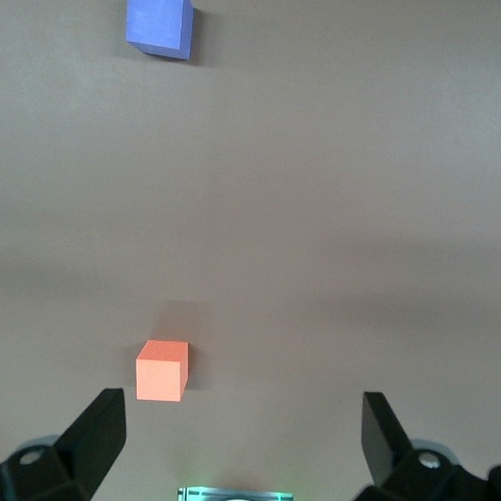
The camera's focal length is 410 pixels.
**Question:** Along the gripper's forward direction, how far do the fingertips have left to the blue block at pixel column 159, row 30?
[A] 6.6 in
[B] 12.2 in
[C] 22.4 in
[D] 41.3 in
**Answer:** B

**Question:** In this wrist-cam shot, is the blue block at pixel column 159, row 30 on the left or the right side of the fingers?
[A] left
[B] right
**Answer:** A

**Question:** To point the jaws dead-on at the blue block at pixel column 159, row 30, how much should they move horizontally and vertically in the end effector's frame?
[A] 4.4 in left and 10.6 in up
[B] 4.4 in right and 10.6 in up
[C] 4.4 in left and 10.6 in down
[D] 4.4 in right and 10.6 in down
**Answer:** A

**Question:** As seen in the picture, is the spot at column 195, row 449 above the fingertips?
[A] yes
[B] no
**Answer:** B

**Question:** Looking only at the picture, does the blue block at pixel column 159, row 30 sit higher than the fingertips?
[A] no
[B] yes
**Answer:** B

